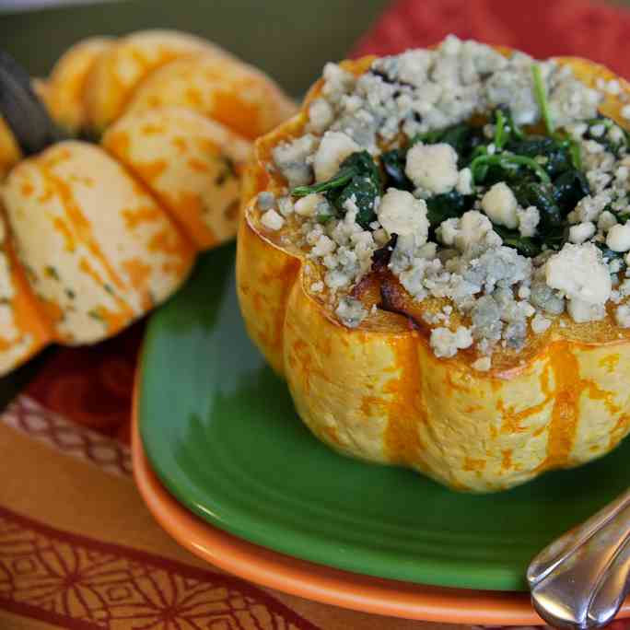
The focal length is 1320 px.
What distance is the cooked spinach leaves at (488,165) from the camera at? About 32.7 cm
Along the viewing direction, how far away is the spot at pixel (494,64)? About 34.5 cm
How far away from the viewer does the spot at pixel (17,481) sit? About 35.9 cm
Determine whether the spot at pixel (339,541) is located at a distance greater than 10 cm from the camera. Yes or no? Yes
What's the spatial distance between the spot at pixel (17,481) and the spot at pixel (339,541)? About 9.8 cm
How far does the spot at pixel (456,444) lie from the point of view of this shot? About 30.7 cm
